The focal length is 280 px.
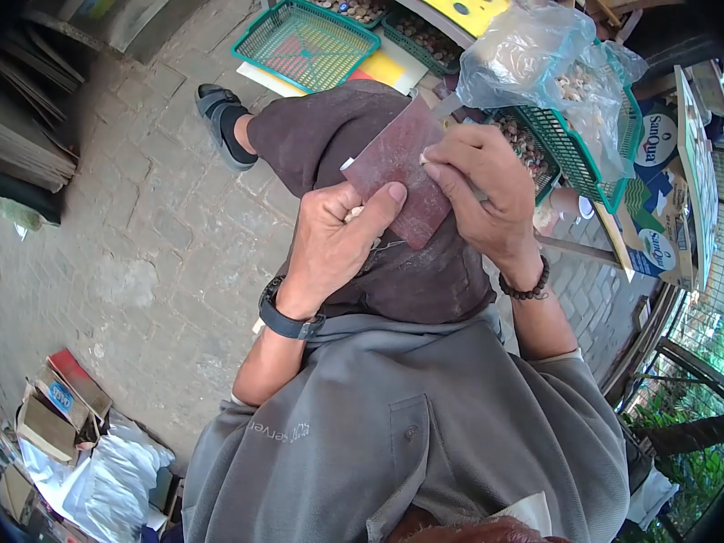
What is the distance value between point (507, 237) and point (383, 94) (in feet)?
0.528

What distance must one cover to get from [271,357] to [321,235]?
0.143m

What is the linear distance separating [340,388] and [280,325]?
3.32 inches

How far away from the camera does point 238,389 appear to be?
0.979ft

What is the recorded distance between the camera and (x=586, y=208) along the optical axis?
63.0 centimetres

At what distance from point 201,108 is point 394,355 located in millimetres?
652

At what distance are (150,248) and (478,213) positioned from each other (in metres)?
1.031

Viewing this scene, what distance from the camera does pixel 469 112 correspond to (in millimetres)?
650

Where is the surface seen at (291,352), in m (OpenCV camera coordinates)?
(-0.073, 0.085, 0.278)

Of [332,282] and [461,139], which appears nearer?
[461,139]

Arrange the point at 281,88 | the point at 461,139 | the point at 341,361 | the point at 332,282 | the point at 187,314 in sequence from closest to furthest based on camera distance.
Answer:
the point at 461,139 → the point at 332,282 → the point at 341,361 → the point at 281,88 → the point at 187,314

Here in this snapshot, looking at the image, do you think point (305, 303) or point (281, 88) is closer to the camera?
point (305, 303)

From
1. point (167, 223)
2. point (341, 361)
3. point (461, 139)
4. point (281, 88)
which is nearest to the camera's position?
point (461, 139)

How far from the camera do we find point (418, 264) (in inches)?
11.01

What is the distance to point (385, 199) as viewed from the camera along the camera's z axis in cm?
20.3

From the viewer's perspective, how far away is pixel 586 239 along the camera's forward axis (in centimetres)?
107.5

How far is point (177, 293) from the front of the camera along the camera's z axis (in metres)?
0.835

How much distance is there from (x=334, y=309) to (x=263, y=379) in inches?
5.19

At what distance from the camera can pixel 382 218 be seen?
0.202 m

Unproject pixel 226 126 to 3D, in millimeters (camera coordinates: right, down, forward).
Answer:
(-291, -315, 490)

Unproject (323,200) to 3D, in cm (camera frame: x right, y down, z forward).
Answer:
(-2.9, -5.4, 20.5)

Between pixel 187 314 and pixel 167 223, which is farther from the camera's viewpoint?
pixel 187 314

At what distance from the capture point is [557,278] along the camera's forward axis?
108.1 centimetres
